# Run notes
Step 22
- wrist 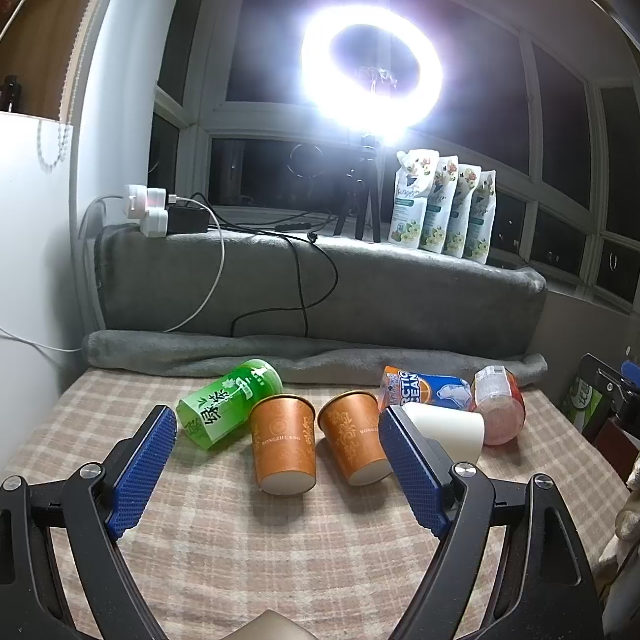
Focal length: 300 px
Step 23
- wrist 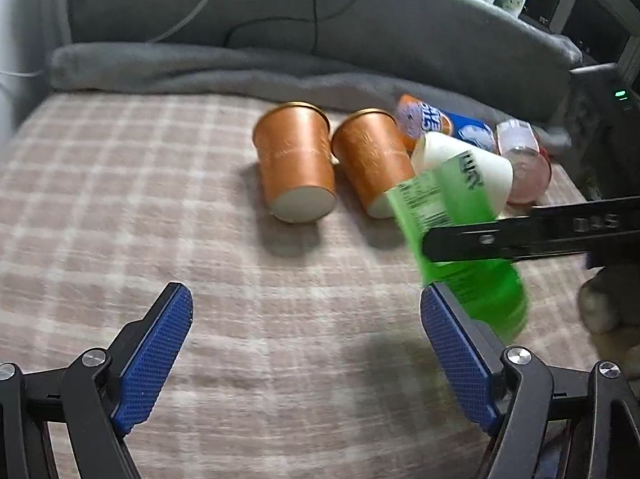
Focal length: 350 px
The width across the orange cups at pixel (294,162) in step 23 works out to 6.2 cm.
